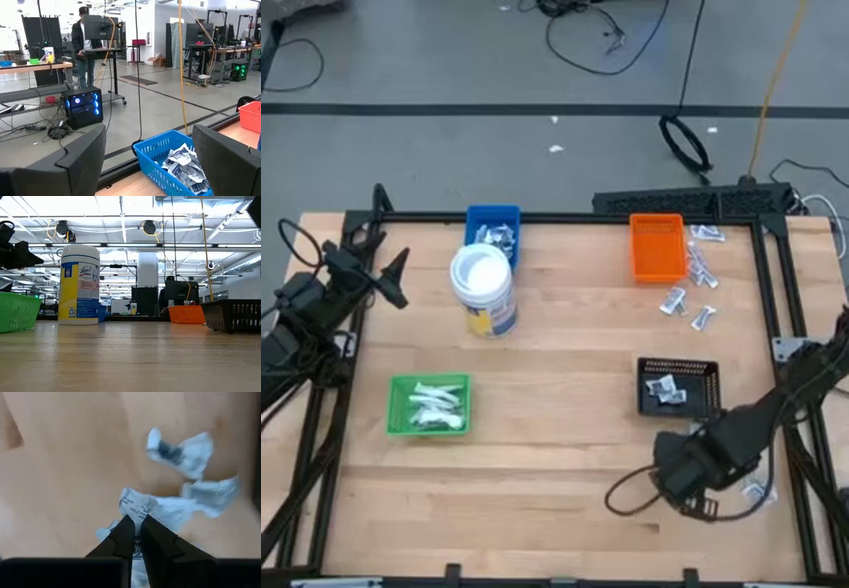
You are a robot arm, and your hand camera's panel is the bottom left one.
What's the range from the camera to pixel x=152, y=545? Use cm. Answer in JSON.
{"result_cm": 7.6}
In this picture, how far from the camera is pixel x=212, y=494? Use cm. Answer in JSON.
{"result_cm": 16.5}
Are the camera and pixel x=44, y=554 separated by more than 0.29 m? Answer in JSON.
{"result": false}
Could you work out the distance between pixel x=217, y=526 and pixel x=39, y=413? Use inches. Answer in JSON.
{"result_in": 7.9}
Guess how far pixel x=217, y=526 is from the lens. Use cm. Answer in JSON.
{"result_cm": 18.9}
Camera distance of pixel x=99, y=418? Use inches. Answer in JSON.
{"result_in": 5.7}
